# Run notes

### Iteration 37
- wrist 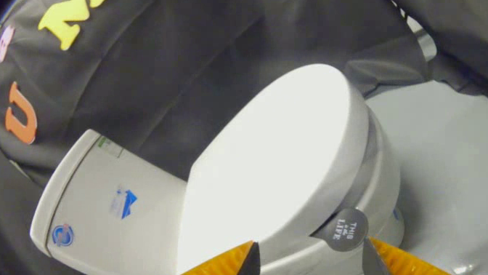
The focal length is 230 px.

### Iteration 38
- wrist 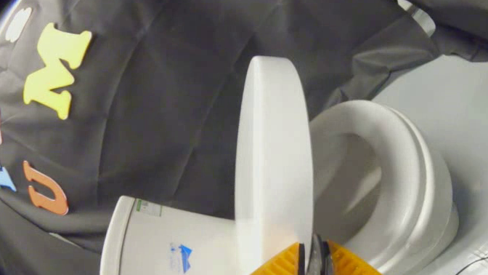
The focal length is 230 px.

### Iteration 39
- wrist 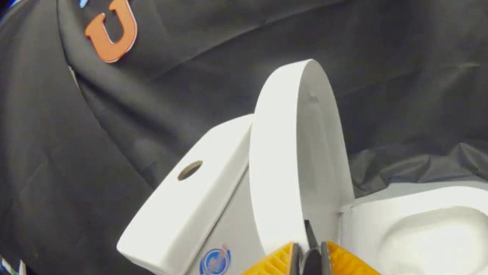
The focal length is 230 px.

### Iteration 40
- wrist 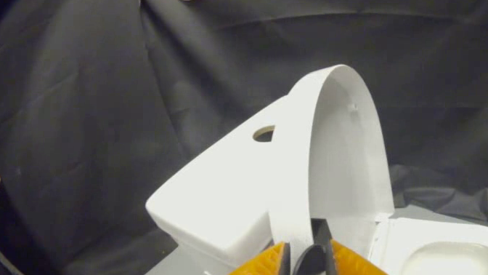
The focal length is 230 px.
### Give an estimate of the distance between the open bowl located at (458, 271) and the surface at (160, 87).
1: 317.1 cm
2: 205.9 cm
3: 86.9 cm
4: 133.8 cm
4

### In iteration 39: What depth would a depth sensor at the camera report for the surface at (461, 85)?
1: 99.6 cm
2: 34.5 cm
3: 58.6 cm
3

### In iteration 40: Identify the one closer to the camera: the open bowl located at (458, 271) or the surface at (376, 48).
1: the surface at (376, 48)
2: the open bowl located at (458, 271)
2

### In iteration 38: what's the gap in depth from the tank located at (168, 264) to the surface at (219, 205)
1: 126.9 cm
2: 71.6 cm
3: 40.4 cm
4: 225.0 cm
2

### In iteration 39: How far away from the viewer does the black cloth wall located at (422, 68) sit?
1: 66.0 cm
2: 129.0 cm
1

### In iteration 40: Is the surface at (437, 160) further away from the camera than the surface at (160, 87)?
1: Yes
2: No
2

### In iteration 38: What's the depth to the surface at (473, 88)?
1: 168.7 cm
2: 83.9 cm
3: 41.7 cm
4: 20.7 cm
3

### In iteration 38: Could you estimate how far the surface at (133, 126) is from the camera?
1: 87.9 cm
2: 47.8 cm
1

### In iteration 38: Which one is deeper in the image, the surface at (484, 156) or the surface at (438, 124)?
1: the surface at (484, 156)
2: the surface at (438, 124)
2

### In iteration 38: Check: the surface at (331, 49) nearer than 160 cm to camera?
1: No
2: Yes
2

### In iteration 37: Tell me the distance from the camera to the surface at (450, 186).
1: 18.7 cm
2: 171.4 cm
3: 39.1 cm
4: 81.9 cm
3

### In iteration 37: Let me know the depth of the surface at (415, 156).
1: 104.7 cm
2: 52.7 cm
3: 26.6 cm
2

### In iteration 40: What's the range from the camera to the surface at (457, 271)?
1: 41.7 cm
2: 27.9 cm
2

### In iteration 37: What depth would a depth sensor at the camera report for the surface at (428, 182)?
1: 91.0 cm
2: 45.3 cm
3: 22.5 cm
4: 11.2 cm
2

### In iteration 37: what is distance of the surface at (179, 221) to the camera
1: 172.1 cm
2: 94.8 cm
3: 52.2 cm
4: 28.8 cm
3

